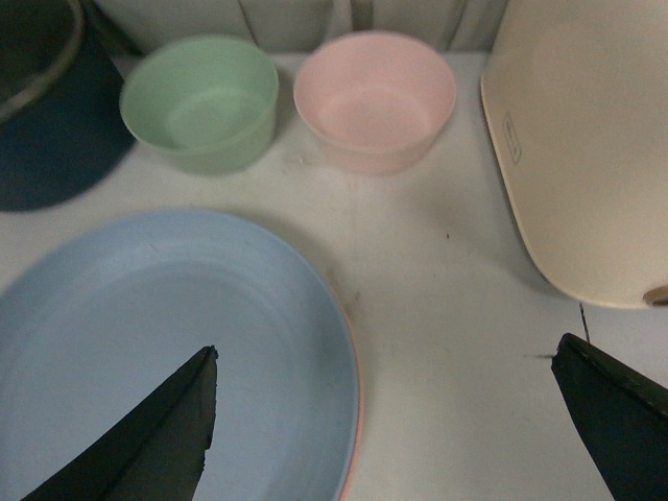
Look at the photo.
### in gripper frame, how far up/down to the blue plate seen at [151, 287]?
89 millimetres down.

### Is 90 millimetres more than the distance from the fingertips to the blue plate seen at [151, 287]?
Nope.

